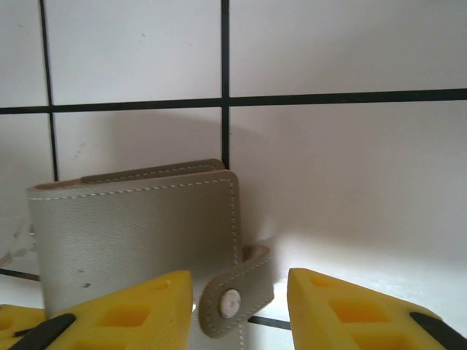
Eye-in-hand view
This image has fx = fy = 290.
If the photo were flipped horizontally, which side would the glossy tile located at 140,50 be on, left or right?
right
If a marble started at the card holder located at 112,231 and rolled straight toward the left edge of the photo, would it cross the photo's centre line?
no
